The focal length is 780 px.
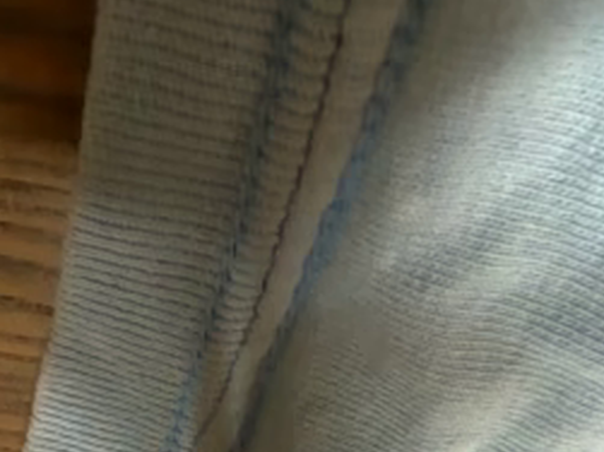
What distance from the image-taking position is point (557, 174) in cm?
6.7

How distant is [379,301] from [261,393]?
0.74 inches

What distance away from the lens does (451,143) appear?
0.216ft

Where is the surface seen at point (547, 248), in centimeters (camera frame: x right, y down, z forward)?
(2.2, 0.2, 7.1)

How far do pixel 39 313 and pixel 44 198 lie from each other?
0.051 ft

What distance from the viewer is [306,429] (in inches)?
3.54

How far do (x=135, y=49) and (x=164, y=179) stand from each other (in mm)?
12

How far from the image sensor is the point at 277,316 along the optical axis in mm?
80

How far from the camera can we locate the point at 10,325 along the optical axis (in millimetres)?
80

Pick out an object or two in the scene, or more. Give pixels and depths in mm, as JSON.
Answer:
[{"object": "T-shirt", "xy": [186, 265], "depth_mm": 75}]

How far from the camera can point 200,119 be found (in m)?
0.066

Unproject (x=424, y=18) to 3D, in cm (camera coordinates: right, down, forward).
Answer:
(0.9, -1.5, 6.0)

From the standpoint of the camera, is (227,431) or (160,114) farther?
(227,431)

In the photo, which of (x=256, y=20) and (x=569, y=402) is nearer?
(x=256, y=20)

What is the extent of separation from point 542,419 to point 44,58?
0.202 feet

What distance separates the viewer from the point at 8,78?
6.2 centimetres

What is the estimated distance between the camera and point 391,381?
0.084 m
